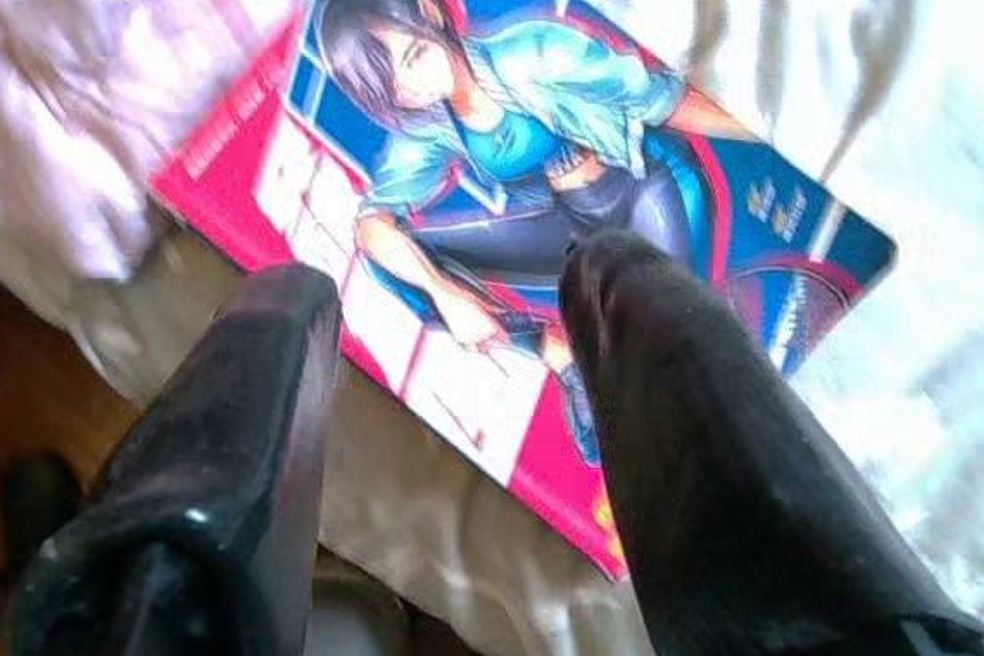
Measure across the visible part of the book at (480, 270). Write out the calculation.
True size ≈ 15.0 cm
Edge pixels: (384, 387), (656, 58)
Apparent size = sqrt((656 - 384)^2 + (387 - 58)^2) = 427 px
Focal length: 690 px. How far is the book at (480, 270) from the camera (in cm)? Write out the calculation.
Depth = focal length * true size / apparent size = 690 * 15.0 / 427 = 24.2 cm
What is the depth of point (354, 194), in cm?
23.9
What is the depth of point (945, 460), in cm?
25.6
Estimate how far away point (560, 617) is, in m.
0.268
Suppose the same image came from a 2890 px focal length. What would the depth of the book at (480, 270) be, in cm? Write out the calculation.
Depth = focal length * true size / apparent size = 2890 * 15.0 / 427 = 101.5 cm
